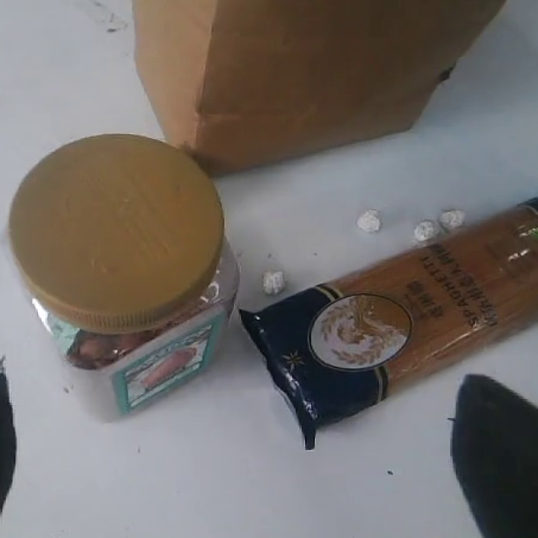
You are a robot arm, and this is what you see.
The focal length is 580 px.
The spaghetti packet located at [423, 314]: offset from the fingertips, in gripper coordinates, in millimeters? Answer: right: 131 mm / down: 105 mm / forward: 264 mm
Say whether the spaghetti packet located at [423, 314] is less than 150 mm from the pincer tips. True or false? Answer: false
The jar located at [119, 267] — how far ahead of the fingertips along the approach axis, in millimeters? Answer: 131 mm
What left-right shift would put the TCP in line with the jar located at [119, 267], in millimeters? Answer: left: 49 mm
